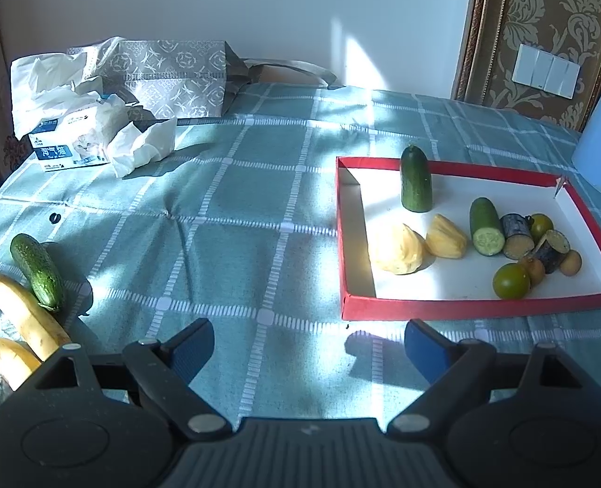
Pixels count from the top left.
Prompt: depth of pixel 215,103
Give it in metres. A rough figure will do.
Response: About 0.47m.

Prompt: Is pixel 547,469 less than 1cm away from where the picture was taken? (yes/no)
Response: No.

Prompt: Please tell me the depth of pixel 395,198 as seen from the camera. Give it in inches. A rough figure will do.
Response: About 15in.

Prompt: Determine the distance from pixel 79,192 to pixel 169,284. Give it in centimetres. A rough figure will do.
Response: About 21cm.

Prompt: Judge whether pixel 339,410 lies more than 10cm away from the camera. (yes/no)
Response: Yes.

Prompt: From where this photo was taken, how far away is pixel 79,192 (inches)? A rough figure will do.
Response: About 15in.

